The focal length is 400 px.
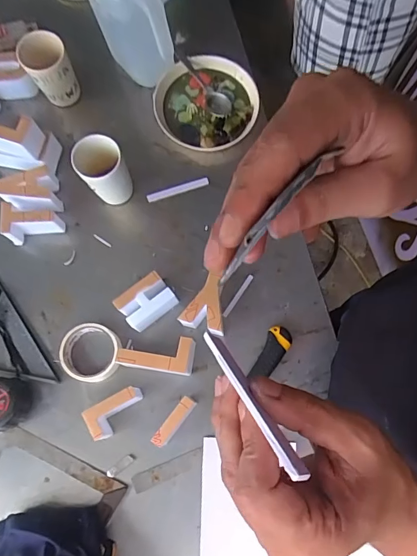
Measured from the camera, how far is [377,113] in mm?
183

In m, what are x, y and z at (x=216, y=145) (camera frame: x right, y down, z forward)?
(0.023, -0.214, 0.753)

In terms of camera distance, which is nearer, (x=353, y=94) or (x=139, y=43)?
(x=353, y=94)

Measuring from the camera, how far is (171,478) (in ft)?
1.906

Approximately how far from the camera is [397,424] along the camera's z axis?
0.320 m

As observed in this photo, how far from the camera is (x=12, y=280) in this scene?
72.9cm

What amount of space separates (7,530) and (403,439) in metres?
0.561

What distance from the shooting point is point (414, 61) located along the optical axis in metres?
1.153

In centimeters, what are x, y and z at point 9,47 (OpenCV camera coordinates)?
(-34.8, -39.5, 88.3)

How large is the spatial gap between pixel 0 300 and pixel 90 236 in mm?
179

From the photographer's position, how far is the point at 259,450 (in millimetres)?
162

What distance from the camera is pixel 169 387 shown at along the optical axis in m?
0.636

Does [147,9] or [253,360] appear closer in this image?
[253,360]

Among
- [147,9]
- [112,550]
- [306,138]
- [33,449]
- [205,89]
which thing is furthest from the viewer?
[205,89]

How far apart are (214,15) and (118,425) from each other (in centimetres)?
83.5

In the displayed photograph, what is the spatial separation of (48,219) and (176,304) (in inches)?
9.80

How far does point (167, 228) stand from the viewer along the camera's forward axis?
0.720 meters

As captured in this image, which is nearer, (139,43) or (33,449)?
(33,449)

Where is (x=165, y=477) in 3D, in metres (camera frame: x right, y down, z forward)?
(-0.065, 0.316, 0.583)

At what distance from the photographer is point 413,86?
3.757 feet

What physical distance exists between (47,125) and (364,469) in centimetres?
86.2

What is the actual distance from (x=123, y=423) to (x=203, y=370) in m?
0.151

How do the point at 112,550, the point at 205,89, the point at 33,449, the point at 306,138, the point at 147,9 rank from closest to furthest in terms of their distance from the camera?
the point at 306,138
the point at 112,550
the point at 33,449
the point at 147,9
the point at 205,89
